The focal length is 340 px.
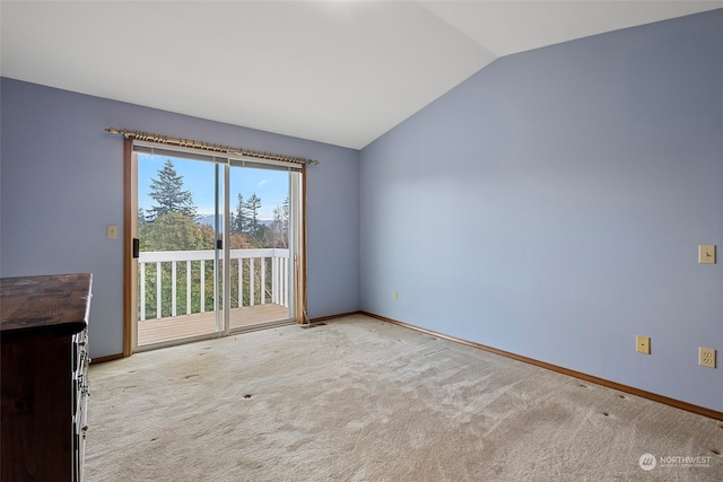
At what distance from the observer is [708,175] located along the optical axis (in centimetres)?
214

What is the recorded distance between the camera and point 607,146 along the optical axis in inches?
101

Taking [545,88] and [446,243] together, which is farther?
[446,243]

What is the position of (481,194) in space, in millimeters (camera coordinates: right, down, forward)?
(1171, -451, 3354)

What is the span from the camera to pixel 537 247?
9.72ft

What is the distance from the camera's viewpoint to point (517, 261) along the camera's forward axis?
309cm

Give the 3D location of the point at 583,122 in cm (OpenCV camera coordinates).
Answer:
(172, -92, 267)

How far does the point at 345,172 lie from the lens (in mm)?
4590

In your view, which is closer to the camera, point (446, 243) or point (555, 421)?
point (555, 421)

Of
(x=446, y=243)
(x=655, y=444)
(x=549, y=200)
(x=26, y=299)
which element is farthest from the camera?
(x=446, y=243)

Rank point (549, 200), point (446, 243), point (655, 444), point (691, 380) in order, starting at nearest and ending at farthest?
point (655, 444), point (691, 380), point (549, 200), point (446, 243)

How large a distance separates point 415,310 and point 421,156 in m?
1.78

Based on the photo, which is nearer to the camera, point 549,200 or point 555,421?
point 555,421

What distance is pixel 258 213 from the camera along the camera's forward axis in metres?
4.05

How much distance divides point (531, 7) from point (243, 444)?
3.25 meters

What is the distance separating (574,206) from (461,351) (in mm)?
1626

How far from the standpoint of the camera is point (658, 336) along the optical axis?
7.68 ft

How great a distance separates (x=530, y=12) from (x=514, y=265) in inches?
77.1

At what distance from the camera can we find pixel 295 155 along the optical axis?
13.6ft

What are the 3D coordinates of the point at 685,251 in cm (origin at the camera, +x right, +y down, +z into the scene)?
(210, 7, 223)

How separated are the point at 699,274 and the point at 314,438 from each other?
257 centimetres

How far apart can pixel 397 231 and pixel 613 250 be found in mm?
2210

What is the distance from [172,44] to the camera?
246cm
